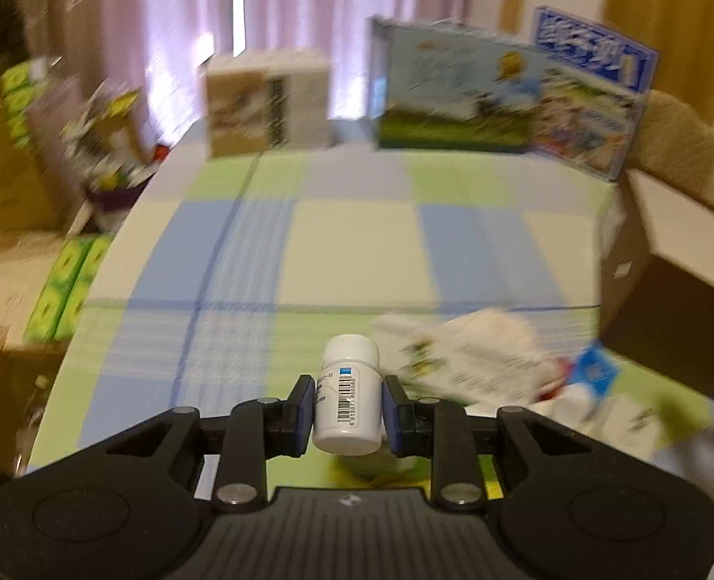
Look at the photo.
Measured from the camera, the closer of the spot at [334, 365] and the spot at [461, 21] is the spot at [334, 365].
Along the optical axis, the spot at [105, 31] is offset behind the spot at [194, 132] by 0.43 m.
The estimated depth of the spot at [390, 388] from the camera is 0.13 m.
Looking through the camera, the spot at [145, 117] is about 0.90 m away.
The estimated distance from the spot at [194, 132] to the spot at [334, 365] is 0.60 m.
The camera is separated from the spot at [94, 162] by 0.84 m.
